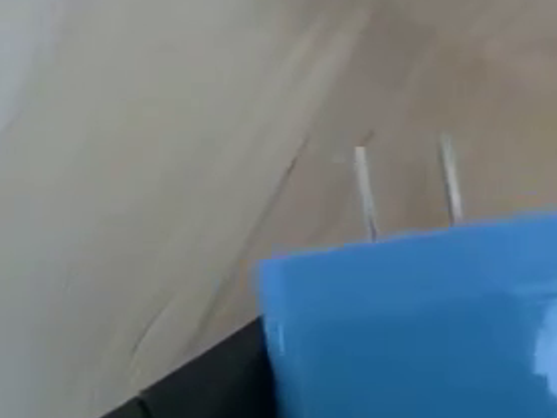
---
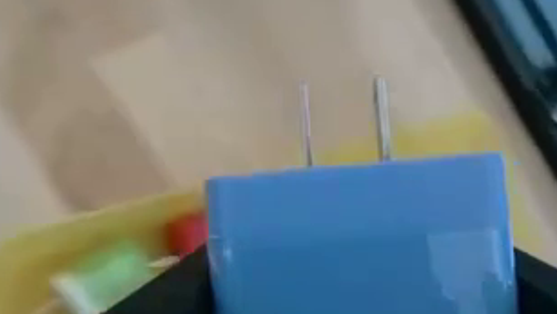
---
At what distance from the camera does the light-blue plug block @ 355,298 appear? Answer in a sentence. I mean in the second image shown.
I'd say 3.1 in.
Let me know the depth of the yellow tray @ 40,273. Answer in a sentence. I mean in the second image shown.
That's 10.2 in.
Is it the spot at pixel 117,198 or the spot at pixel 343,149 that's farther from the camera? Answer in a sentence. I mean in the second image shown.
The farther one is the spot at pixel 343,149.
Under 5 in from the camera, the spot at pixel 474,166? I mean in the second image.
yes
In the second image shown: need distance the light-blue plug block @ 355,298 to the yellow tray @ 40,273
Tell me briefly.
Straight line: 8.5 in.
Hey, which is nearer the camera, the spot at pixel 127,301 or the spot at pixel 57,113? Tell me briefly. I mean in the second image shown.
Closer: the spot at pixel 127,301
